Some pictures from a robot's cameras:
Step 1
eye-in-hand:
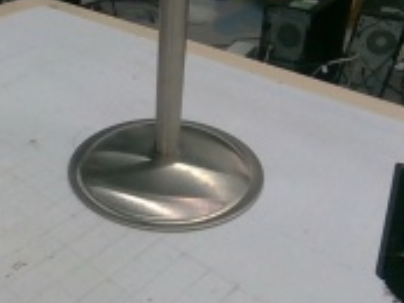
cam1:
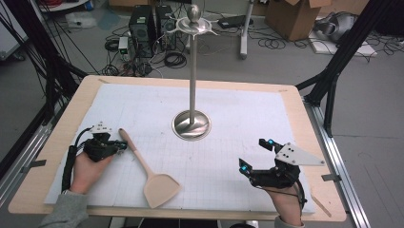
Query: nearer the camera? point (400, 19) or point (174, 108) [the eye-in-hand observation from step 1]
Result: point (174, 108)
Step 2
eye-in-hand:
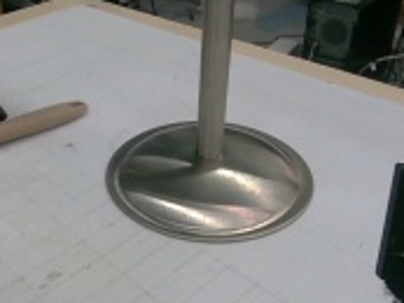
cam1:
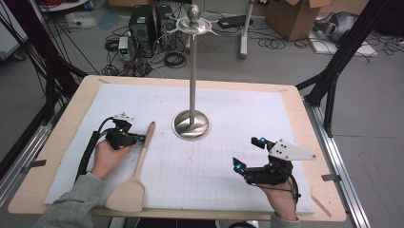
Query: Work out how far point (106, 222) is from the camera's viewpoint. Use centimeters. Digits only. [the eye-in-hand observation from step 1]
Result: 33.5
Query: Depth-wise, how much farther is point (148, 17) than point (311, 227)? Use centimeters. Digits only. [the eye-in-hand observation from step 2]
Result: 34.3
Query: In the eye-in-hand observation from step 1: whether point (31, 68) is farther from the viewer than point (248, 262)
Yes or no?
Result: yes
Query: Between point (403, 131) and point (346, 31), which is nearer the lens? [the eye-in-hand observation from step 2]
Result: point (403, 131)
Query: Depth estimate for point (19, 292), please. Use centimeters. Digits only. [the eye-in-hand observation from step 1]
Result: 27.5
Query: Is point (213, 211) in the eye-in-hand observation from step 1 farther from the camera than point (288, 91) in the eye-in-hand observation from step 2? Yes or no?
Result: no
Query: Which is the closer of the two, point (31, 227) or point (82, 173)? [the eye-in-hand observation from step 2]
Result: point (31, 227)
